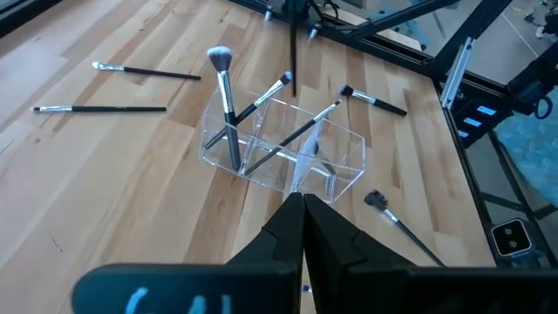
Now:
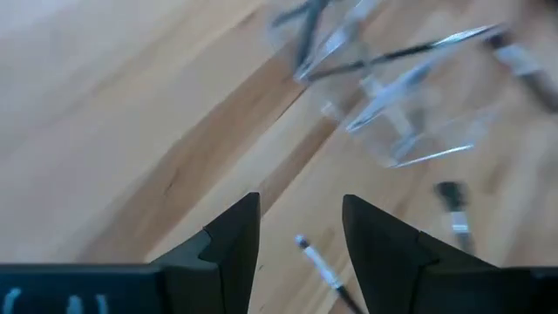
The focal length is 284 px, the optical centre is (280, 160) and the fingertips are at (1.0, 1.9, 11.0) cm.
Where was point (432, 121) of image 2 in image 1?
[336, 163]
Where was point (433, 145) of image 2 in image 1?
[348, 175]
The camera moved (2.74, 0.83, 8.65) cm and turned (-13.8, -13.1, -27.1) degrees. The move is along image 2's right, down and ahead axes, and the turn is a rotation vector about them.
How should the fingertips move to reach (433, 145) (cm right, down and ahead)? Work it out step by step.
In image 1: (348, 175)
Lens distortion: small, but there's too little parallax to triangulate reliably
Estimated depth ≈ 29.4 cm
Right of the camera ≈ 16.0 cm
Down from the camera ≈ -1.6 cm
Offset = (right, down, depth) - fingertips = (16.0, -1.6, 29.4) - (1.0, 1.9, 11.0) = (15.0, -3.5, 18.4) cm
Is that point where the fingertips would close? no
